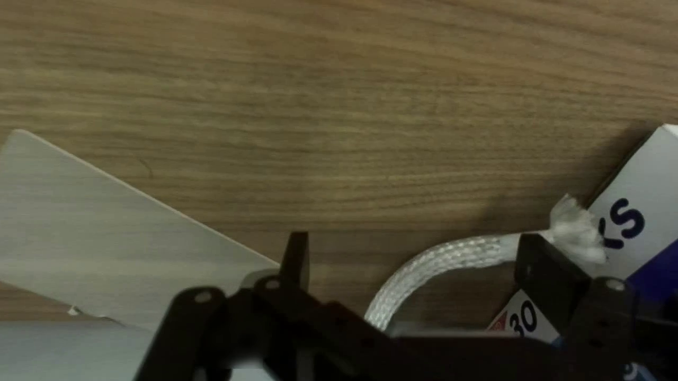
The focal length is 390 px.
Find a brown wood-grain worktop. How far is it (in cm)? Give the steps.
Position in the image: (339, 133)
Opposite edges: (77, 155), (624, 155)
Size in the image = 624 - 77 = 547 px
Actual size ≈ 22.3 cm
Distance = focal length × actual size / size in the image = 390 × 22.3 / 547 = 15.9 cm
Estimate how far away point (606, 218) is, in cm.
16.7
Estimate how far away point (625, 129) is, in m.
0.16
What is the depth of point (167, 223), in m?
0.17
